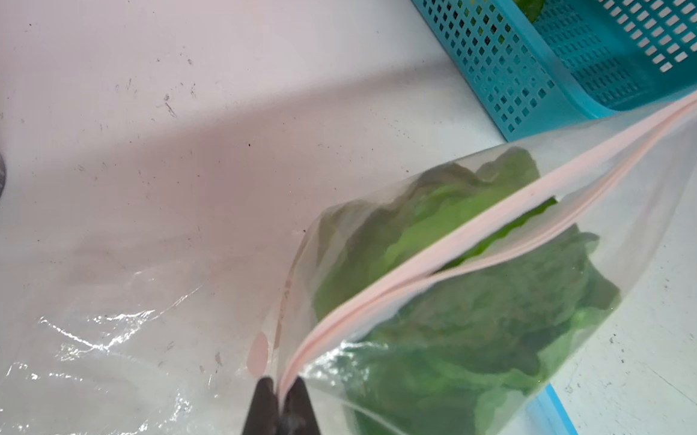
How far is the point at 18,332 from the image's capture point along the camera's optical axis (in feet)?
0.803

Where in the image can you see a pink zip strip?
(507, 209)

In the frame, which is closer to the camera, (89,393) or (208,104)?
(89,393)

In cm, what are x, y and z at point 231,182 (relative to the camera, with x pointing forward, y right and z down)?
(32.1, -9.8, -2.7)

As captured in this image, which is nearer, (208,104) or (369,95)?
(208,104)

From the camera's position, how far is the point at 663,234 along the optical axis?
40.3cm

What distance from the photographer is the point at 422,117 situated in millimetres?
392

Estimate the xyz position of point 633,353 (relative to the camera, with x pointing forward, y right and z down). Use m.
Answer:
(0.363, 0.209, 0.094)

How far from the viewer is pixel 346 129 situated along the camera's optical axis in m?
0.367

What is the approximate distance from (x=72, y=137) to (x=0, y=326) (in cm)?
14.2

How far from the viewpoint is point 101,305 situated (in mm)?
265

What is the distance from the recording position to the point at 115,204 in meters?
0.289

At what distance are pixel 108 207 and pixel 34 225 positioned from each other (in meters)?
0.054

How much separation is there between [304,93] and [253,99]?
4.9cm

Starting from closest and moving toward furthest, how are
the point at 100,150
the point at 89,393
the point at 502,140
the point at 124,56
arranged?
the point at 89,393 → the point at 100,150 → the point at 124,56 → the point at 502,140

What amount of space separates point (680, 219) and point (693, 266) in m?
0.040

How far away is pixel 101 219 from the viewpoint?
11.09 inches

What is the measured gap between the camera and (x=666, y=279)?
1.295ft
